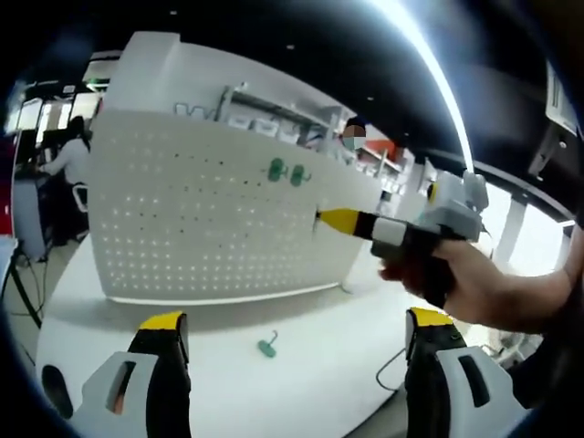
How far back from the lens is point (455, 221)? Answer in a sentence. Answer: Relative to the camera, point (455, 221) sits at a depth of 0.142 meters.
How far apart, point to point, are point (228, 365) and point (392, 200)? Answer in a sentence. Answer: A straight line from point (228, 365) to point (392, 200) would be 4.879 meters long.
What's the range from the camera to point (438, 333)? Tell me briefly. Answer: Judging by eye, point (438, 333) is 0.066 meters from the camera.
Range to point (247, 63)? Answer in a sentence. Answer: Seen from the camera, point (247, 63) lies at a depth of 2.085 meters.
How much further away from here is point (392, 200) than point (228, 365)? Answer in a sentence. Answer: The additional distance from the camera to point (392, 200), beyond point (228, 365), is 4.088 meters.
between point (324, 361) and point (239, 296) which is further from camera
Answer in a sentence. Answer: Looking at point (324, 361) and point (239, 296), the one further back is point (239, 296).
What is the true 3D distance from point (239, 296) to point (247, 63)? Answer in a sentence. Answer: The vector from point (239, 296) to point (247, 63) has a length of 3.079 meters.
